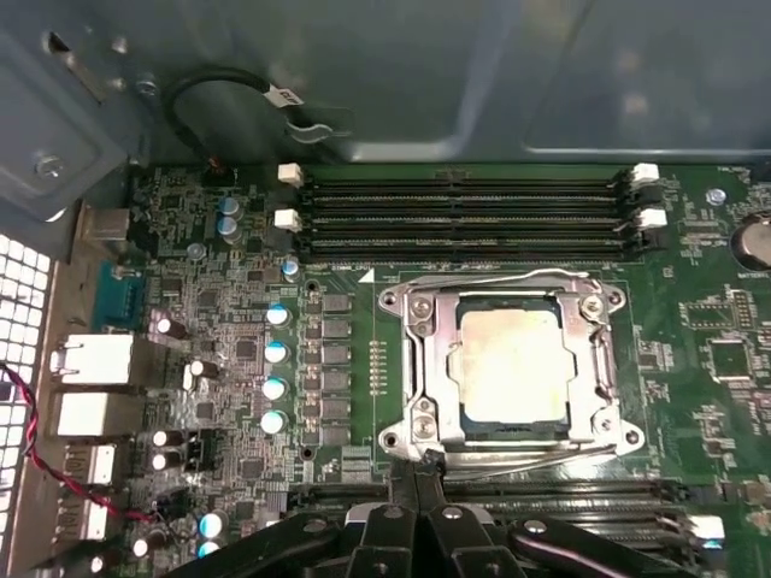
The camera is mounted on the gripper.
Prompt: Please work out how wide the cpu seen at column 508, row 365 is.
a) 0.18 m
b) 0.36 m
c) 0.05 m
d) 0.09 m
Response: c

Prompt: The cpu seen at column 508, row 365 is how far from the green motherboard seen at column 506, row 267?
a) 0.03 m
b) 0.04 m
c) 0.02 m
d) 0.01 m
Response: b

